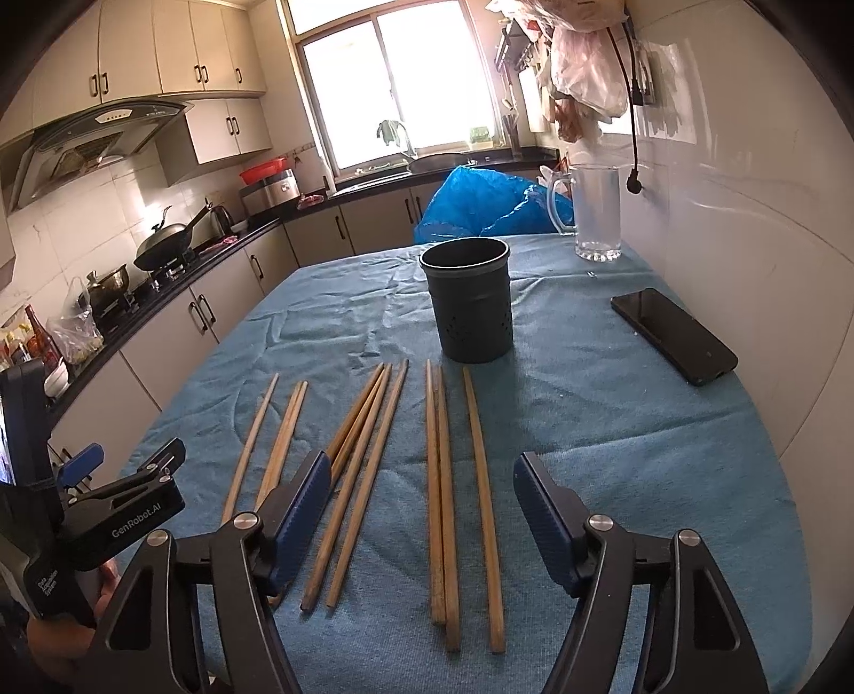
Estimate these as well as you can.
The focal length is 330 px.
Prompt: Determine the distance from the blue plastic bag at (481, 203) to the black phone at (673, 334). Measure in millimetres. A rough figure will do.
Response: In the real scene, the blue plastic bag at (481, 203) and the black phone at (673, 334) are separated by 674 mm, point to point.

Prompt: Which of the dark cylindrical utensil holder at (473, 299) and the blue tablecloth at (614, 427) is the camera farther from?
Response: Checking the dark cylindrical utensil holder at (473, 299) against the blue tablecloth at (614, 427), the farther from the camera turns out to be the dark cylindrical utensil holder.

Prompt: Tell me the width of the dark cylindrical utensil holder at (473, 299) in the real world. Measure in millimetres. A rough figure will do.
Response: From the image, the width of the dark cylindrical utensil holder at (473, 299) is estimated at 71 mm.

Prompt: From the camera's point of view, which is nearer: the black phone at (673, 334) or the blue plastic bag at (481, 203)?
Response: The nearer to the camera, of the black phone at (673, 334) and the blue plastic bag at (481, 203), is the black phone.

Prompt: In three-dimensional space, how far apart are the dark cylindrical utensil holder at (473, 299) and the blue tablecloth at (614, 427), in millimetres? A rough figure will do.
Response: The distance from the dark cylindrical utensil holder at (473, 299) to the blue tablecloth at (614, 427) is 155 mm.

